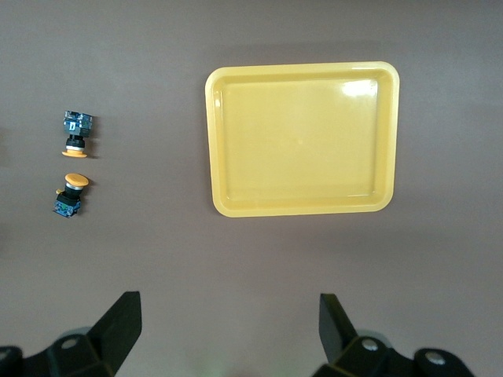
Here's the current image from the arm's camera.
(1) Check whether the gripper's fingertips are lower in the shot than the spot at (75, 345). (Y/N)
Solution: N.
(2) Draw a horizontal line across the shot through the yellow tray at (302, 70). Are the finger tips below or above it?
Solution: Below.
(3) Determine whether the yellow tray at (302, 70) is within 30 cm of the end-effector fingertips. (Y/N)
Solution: N.
